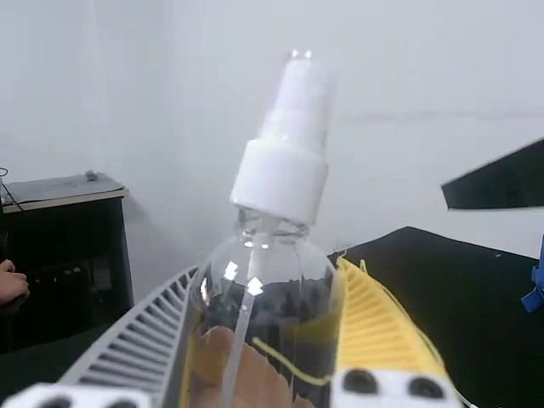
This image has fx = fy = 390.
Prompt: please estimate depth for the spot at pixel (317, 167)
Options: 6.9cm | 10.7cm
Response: 10.7cm

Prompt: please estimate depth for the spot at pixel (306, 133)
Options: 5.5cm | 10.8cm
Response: 10.8cm

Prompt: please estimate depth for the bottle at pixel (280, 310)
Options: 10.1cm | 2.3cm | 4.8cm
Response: 10.1cm

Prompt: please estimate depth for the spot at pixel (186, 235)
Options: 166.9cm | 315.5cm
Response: 166.9cm

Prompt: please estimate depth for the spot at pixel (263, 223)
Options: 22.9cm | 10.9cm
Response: 10.9cm

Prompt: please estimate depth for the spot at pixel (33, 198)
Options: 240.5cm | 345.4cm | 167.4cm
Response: 167.4cm

